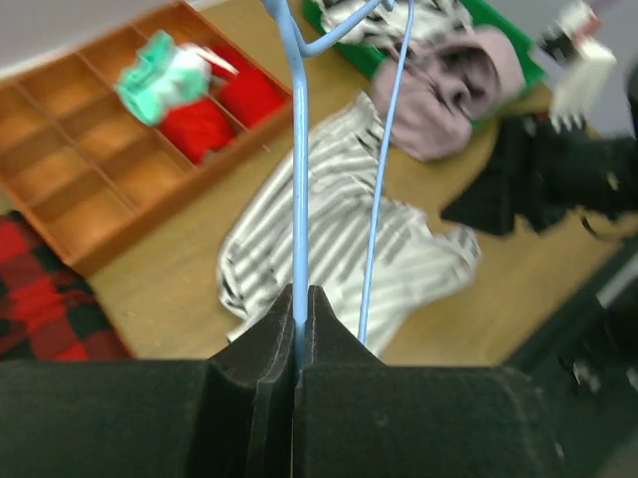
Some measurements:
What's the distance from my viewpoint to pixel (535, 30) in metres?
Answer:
It's roughly 0.678 m from the lens.
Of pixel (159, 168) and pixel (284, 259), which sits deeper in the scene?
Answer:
Pixel (159, 168) is farther.
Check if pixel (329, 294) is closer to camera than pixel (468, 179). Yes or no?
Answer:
yes
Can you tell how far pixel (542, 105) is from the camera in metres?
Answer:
That's 0.653 m.
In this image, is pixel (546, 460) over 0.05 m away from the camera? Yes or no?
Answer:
no
